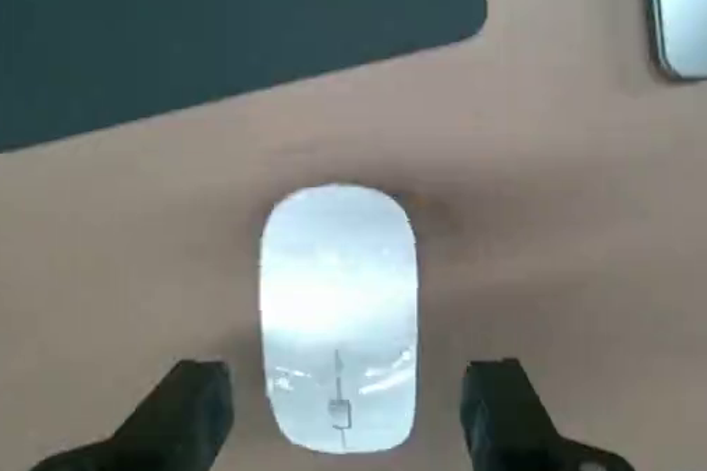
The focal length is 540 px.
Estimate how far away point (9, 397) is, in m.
0.24
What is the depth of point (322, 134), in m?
0.21
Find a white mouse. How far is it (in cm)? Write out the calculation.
Position in the image: (337, 278)
Endpoints: (261, 318), (417, 318)
Apparent span = 417 - 261 = 156 px
Physical span: about 5.6 cm
Distance = focal length * physical span / apparent span = 540 * 5.6 / 156 = 19.4 cm
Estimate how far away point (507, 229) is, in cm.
21.2
